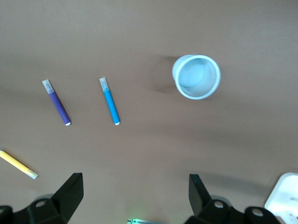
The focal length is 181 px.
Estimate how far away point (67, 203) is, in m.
0.119
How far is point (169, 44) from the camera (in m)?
0.434
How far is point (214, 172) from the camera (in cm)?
56.4
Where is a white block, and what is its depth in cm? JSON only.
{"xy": [284, 198], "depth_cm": 57.6}
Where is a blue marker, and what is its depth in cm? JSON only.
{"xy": [110, 101], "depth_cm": 47.8}
